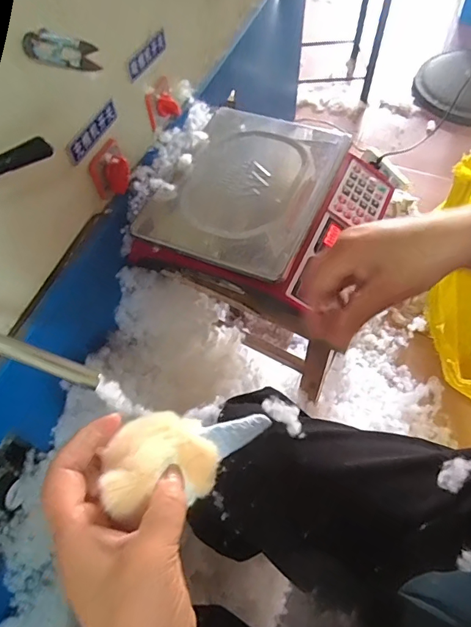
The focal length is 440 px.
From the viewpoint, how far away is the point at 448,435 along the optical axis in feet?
3.113

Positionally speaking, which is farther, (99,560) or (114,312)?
(114,312)

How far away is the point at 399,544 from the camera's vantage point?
14.75 inches

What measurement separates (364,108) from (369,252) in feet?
4.703

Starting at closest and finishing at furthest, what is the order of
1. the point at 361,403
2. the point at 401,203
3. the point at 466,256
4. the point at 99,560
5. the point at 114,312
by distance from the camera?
1. the point at 99,560
2. the point at 466,256
3. the point at 114,312
4. the point at 361,403
5. the point at 401,203

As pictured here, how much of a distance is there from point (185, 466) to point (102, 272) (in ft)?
1.503

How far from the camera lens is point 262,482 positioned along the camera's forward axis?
0.415 metres

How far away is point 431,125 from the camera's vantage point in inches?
59.69

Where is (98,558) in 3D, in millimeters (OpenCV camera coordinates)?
(-70, 124, 219)

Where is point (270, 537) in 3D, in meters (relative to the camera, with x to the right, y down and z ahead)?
(0.034, 0.216, 0.419)

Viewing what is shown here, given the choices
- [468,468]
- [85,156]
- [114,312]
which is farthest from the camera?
[114,312]

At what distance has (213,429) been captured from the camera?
27.7 centimetres

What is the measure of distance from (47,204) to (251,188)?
273 mm

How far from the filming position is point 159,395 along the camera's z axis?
2.135ft

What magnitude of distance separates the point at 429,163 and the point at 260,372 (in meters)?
0.992

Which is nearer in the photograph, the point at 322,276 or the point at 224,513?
the point at 322,276

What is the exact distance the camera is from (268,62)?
1599 millimetres

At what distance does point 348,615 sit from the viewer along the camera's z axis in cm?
39.5

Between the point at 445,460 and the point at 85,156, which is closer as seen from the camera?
the point at 445,460

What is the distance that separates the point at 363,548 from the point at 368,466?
70 mm

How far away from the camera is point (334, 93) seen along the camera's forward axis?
156.6 centimetres

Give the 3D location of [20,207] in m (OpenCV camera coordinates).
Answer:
(-0.235, -0.116, 0.485)

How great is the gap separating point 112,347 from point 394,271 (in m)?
0.492
